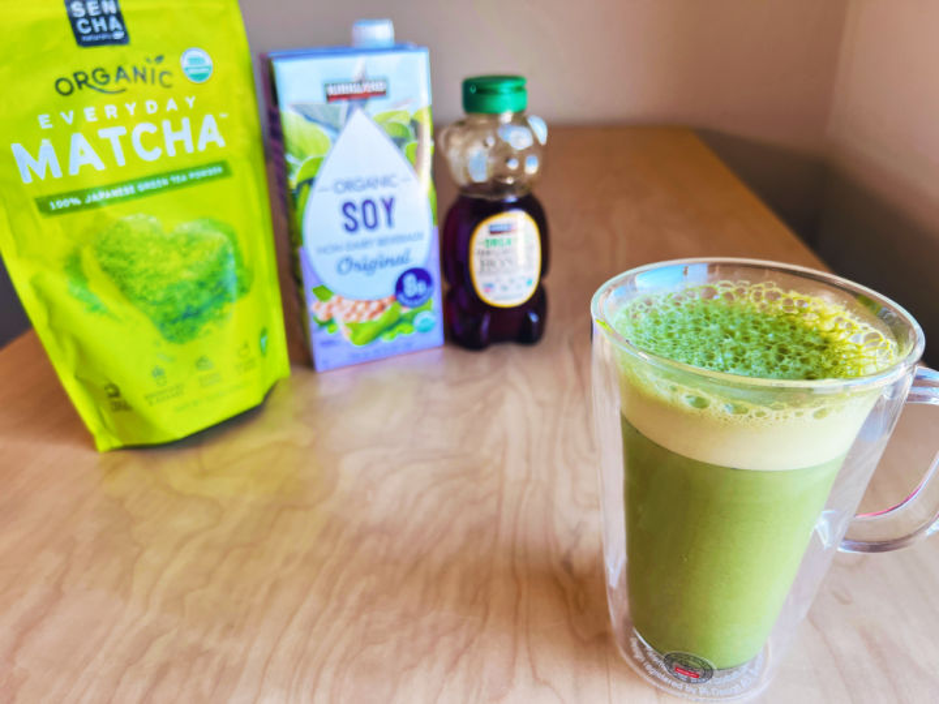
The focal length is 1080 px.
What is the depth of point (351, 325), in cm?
64.3
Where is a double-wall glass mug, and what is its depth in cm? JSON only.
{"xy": [740, 459], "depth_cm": 38.7}
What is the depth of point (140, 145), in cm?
52.9
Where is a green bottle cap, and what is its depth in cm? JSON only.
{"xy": [494, 94], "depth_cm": 59.9}
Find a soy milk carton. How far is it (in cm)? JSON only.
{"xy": [360, 193], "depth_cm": 61.4}
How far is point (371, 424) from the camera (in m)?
0.59
